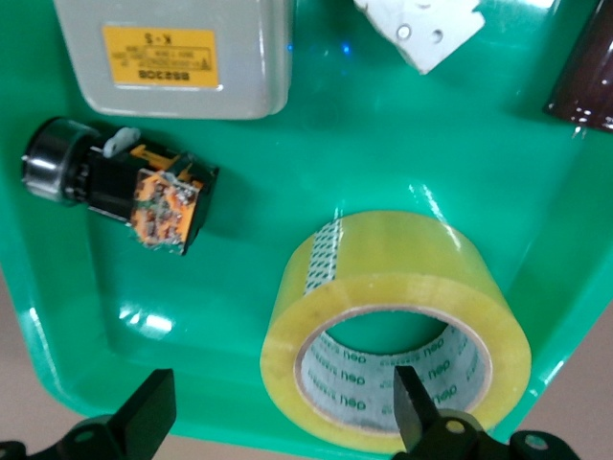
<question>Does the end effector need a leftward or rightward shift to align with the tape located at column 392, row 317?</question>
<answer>right</answer>
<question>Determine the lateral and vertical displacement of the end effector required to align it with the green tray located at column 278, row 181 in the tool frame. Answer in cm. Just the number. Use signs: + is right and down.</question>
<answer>-0.4, -8.5</answer>
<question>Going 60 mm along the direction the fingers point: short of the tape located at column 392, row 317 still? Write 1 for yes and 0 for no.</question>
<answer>0</answer>
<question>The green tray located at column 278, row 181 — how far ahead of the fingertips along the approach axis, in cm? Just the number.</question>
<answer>1.1</answer>
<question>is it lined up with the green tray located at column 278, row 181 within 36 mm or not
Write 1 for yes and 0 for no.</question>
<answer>0</answer>
